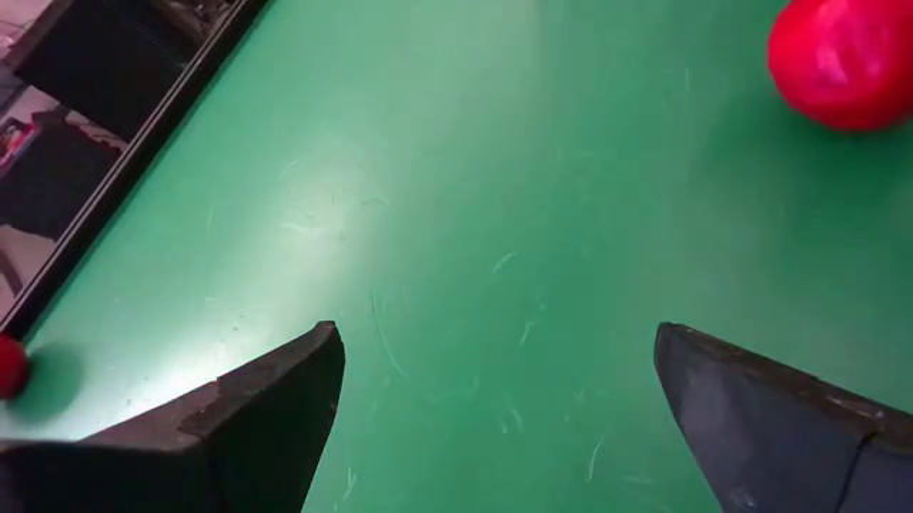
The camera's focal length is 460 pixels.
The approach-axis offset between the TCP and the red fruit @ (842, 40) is 8 cm.
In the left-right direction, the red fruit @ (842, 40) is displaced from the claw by 12 cm right.
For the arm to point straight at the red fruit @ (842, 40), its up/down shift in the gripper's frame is 7 cm up.
